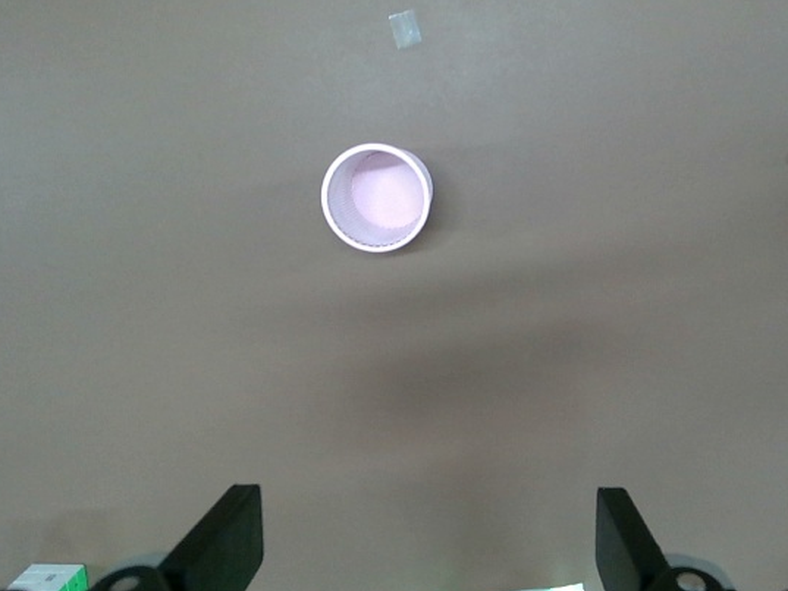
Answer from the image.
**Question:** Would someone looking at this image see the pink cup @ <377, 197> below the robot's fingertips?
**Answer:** no

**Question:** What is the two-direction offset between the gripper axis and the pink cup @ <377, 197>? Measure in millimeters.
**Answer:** 79 mm left, 114 mm up

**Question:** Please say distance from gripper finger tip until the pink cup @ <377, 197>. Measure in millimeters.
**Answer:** 435 mm

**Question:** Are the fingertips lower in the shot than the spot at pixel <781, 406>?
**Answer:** yes

